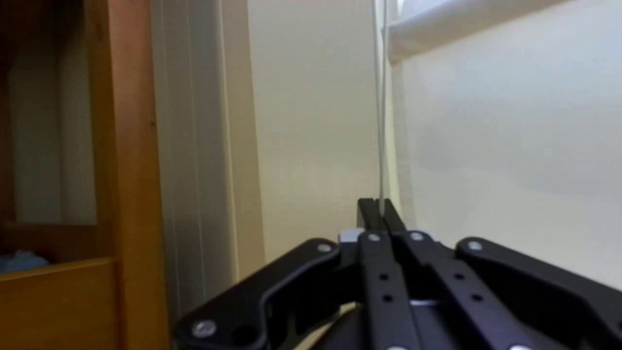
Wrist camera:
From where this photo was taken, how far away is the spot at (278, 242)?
roughly 0.323 m

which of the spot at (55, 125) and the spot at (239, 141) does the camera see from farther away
the spot at (55, 125)

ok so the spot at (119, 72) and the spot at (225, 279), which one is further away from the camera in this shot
the spot at (225, 279)

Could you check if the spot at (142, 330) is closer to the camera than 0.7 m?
yes

